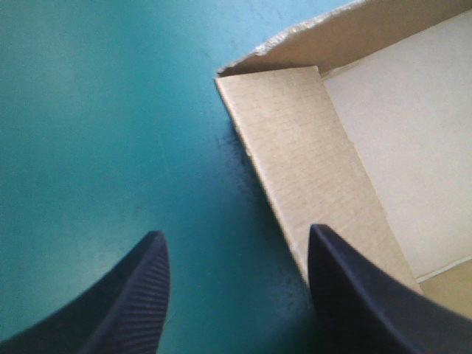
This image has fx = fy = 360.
How far does the arm still need to advance before the fingertips are even with the box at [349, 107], in cm?
Answer: Looks like 20.0 centimetres.
Move the jaws to point at the box: how far each way, in cm?
Answer: 9.8 centimetres to the right and 0.4 centimetres up in the gripper's frame.
